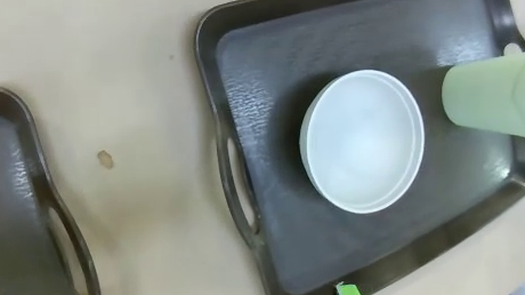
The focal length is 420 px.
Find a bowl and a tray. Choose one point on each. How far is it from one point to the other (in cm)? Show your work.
Bowl: at (362, 133), depth ≈ 34.7 cm
Tray: at (271, 49), depth ≈ 34.5 cm
Offset in the image plane ≈ 10.8 cm
Depth offset = 34.7 - 34.5 = 0.2 cm
Total distance = √(offset in the image plane² + depth offset²) = √(10.8² + 0.2²) = 10.8 cm
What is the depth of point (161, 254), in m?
0.345
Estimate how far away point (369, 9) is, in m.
0.362
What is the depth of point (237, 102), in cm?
34.4
